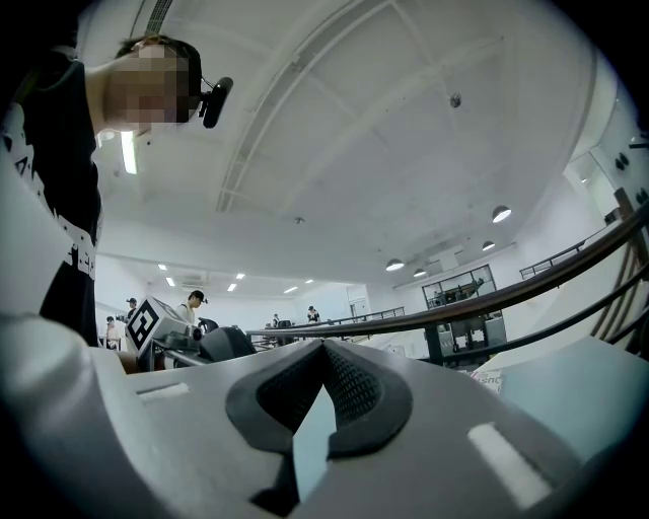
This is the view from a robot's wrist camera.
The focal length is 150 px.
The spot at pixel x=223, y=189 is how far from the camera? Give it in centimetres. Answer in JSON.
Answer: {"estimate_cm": 234.9}
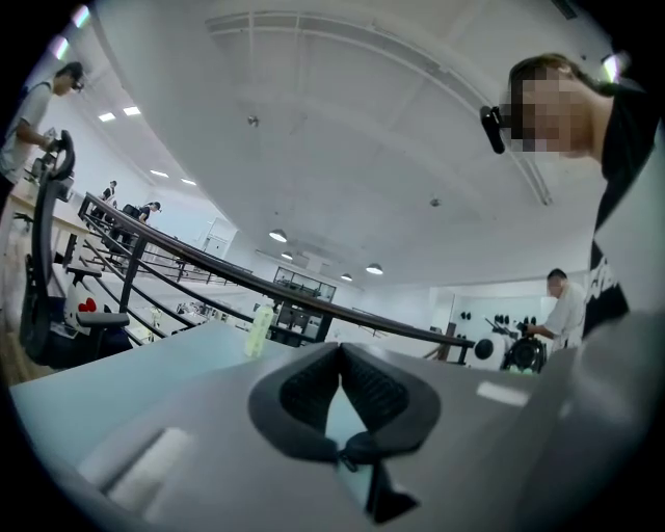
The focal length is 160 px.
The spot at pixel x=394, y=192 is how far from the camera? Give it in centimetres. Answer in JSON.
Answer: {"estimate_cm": 319.7}
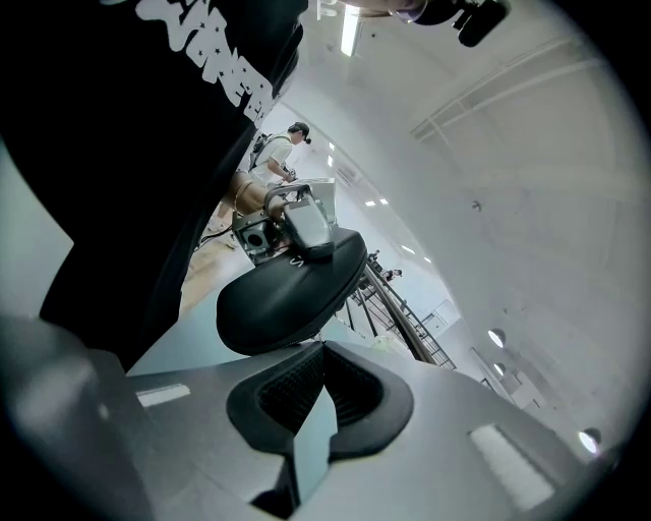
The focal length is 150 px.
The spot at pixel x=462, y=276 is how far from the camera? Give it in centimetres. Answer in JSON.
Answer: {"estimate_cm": 329.9}
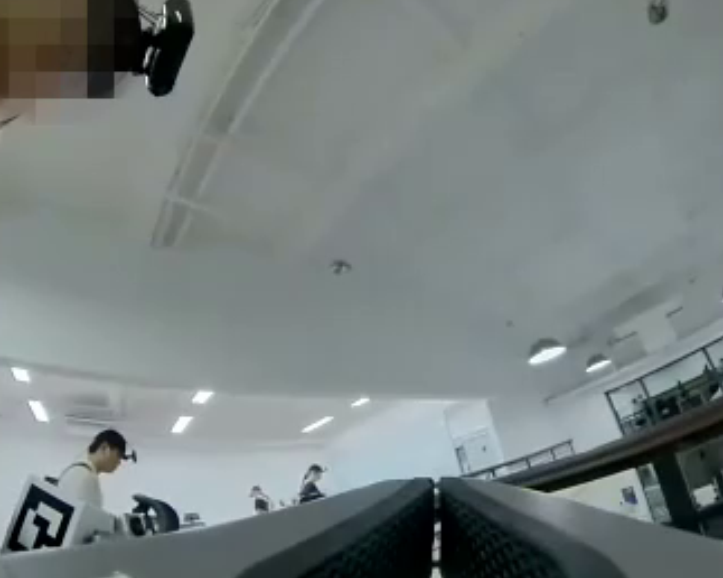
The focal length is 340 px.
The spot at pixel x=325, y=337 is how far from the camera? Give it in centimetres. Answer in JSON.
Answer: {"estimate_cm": 400.2}
